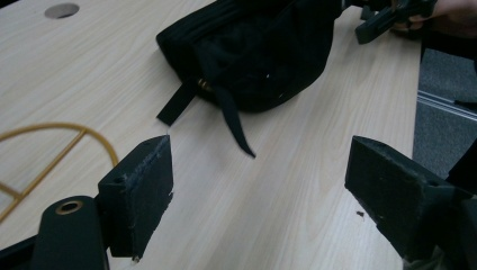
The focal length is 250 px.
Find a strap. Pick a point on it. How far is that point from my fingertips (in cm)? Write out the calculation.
Where the fingertips would meet: at (259, 151), depth: about 11.4 cm
Strap: at (185, 95), depth: about 26.9 cm
Forward = object depth - fingertip depth = 26.9 - 11.4 = 15.5 cm
Right of the fingertips: about -6.9 cm
Down from the fingertips: about -5.2 cm
Total distance = sqrt(forward^2 + right^2 + down^2) = sqrt(15.5^2 + (-6.9)^2 + (-5.2)^2) = 17.7 cm
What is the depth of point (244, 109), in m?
0.261
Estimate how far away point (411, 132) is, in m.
0.260
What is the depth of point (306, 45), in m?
0.203
